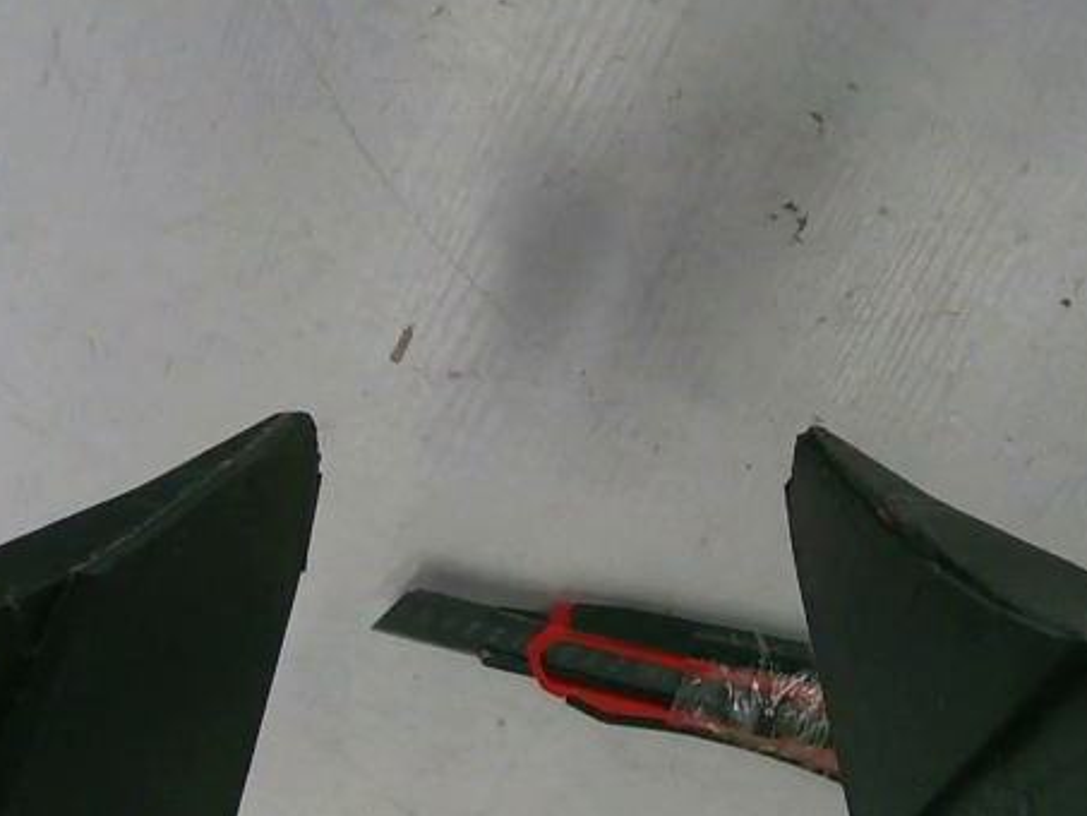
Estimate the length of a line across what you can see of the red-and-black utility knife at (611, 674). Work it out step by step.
Actual size ≈ 3.2 cm
Edges: (601, 718), (628, 609)
Size in pixels = √((628 - 601)² + (718 - 609)²) = 112 px
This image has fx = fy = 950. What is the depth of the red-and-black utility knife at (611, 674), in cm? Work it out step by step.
Depth = focal length × actual size / size in pixels = 950 × 3.2 / 112 = 27.1 cm
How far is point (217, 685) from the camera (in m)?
0.111
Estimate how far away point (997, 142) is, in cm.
23.9
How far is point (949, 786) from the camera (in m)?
0.084
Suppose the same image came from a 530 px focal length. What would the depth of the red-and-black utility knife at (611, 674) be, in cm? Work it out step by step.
Depth = focal length × actual size / size in pixels = 530 × 3.2 / 112 = 15.1 cm
